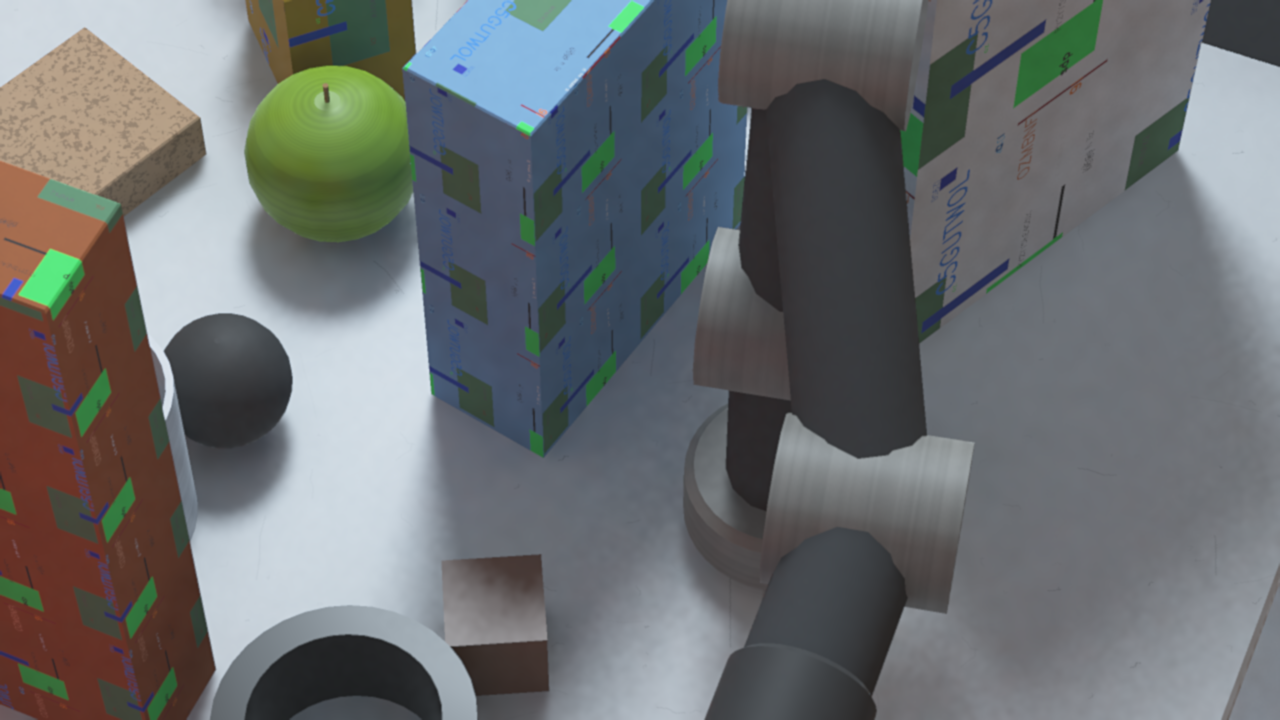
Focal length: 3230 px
What's the biggest dimension of the cube located at (498, 622)?
Answer: Estimated 0.06 m.
So how far is the cube located at (498, 622) from the box located at (563, 194)?
Answer: Roughly 0.17 m in a straight line.
More than 0.02 m wide: is that true of the cube located at (498, 622)? Return a boolean.
Answer: True
